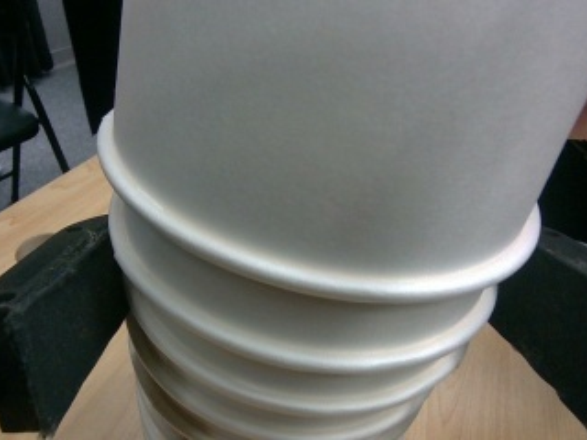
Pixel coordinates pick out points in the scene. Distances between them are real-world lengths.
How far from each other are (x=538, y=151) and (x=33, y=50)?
260.4cm

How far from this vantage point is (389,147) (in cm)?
4.5

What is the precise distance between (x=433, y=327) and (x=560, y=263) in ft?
0.10

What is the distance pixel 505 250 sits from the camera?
6.2cm

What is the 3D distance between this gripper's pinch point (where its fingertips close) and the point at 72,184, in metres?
0.45

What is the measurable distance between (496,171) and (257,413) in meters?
0.05

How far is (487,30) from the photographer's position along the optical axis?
0.04 m

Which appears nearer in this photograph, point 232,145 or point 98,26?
point 232,145

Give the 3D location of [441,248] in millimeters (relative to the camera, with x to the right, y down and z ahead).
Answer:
(19, 4, 54)

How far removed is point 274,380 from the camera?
2.50 inches

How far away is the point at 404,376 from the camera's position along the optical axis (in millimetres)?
68

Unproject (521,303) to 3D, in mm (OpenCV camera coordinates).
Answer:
(46, 17, 84)

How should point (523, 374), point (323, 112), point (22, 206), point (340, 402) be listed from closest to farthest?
point (323, 112)
point (340, 402)
point (523, 374)
point (22, 206)

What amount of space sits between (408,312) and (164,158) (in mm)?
41

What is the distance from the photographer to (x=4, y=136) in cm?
87.5

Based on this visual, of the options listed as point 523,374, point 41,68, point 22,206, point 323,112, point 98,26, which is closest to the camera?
point 323,112

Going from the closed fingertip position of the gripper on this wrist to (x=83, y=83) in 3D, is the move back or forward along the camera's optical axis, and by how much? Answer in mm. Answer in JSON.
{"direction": "forward", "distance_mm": 1167}

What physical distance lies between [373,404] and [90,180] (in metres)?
0.50

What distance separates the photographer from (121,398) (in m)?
0.28

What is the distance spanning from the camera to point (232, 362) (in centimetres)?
6.4

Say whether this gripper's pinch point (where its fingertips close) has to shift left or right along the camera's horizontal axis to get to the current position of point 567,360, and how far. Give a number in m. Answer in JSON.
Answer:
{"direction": "right", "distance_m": 0.048}

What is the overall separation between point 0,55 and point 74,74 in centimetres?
42.6

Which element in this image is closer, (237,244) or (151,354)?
(237,244)

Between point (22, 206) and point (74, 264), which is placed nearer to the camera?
point (74, 264)

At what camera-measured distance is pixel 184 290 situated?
61 millimetres

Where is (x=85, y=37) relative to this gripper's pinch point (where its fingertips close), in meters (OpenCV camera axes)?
(-0.645, -0.572, 1.067)

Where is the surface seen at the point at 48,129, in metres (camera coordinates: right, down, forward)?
(-0.652, -0.242, 1.013)
